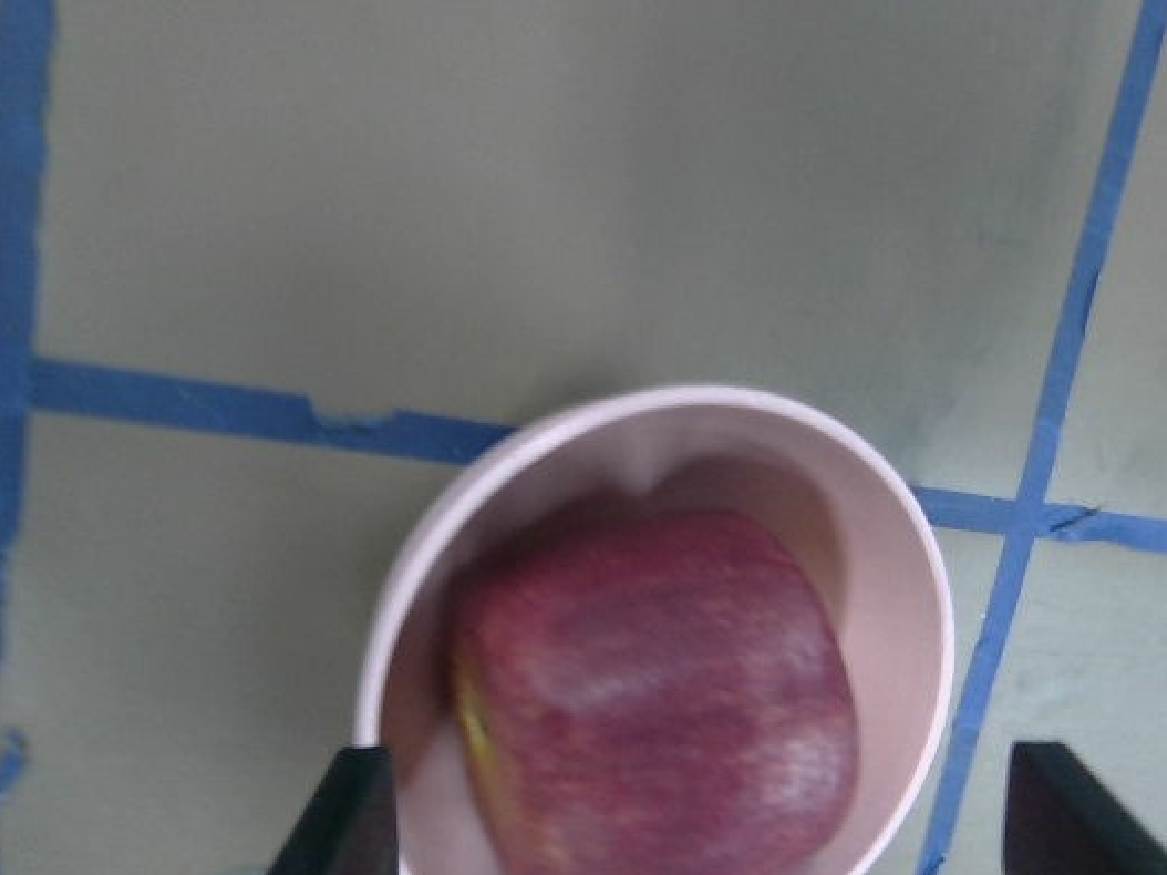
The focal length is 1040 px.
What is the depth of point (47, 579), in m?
0.198
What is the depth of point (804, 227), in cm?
23.7
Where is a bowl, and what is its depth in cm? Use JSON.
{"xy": [749, 453], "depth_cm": 20.9}
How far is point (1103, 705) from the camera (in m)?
0.312
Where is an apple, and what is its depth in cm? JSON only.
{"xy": [652, 692], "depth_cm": 18.7}
